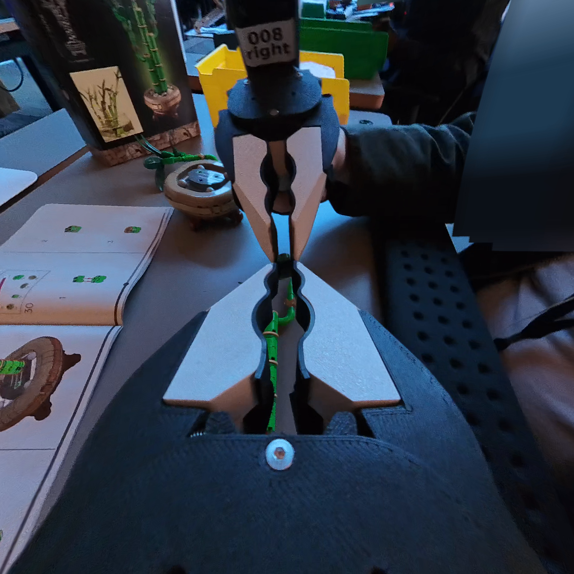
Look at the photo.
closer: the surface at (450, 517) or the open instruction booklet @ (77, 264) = surface at (450, 517)
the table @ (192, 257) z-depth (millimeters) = 292
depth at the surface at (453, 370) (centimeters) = 20.1
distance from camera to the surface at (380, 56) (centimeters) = 69.3
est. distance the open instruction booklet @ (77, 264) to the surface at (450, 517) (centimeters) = 35.3
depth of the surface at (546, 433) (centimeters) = 23.3
